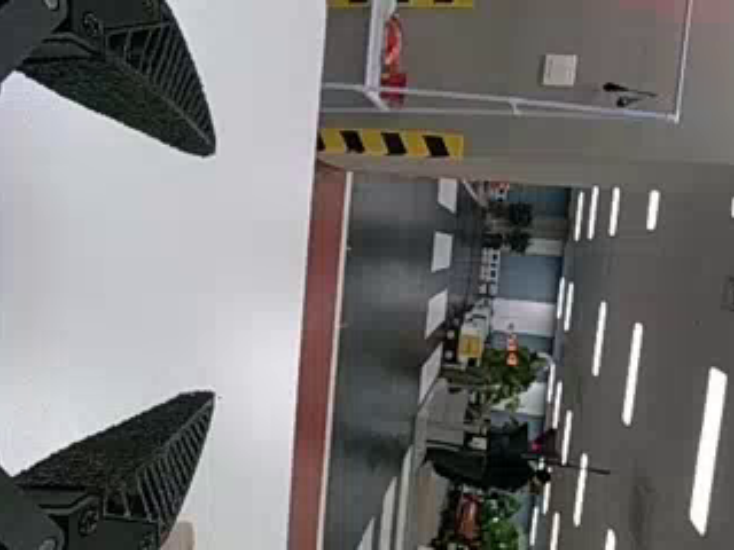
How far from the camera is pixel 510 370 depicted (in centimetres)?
902.2

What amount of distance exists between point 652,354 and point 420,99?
4.625m

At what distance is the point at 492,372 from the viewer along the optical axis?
9.049m

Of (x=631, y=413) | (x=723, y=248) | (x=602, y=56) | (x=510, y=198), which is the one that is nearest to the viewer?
(x=602, y=56)

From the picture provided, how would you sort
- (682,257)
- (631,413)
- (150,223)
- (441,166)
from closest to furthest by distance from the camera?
(150,223), (441,166), (682,257), (631,413)

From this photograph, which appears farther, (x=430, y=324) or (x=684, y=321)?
(x=430, y=324)

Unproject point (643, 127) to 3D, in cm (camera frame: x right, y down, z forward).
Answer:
(108.9, -58.4, 186.0)

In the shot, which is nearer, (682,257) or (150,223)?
(150,223)

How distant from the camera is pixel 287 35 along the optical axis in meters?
0.542

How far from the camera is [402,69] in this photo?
2124 mm

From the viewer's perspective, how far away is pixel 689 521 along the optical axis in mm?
3785

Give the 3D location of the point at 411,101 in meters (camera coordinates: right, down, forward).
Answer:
(0.191, -0.729, 2.075)

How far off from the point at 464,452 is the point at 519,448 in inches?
28.37

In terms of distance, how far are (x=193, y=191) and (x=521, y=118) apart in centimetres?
183.4

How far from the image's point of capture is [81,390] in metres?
0.355

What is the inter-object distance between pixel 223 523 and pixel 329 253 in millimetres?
2469

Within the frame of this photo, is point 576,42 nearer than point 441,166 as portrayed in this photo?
Yes

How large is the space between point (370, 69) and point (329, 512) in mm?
2952

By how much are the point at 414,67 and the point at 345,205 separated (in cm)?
116.9

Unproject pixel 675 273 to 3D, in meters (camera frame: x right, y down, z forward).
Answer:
(3.149, -0.013, 4.801)

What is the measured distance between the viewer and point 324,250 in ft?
9.523

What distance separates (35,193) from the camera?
1.029 ft

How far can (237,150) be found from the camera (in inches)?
19.18
